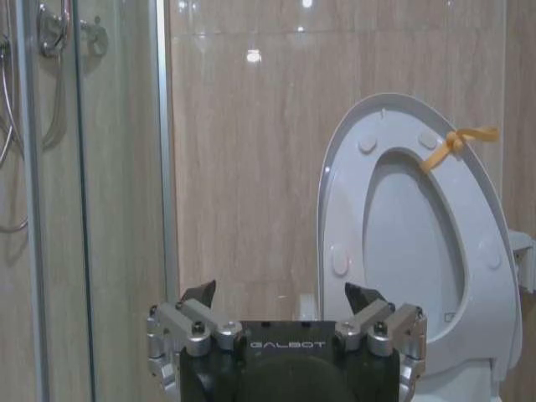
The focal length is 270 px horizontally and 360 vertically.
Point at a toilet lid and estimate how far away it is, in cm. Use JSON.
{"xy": [408, 234], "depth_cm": 59.7}
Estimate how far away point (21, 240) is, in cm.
87.0
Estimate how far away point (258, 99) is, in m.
0.848
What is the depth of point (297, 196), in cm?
85.0
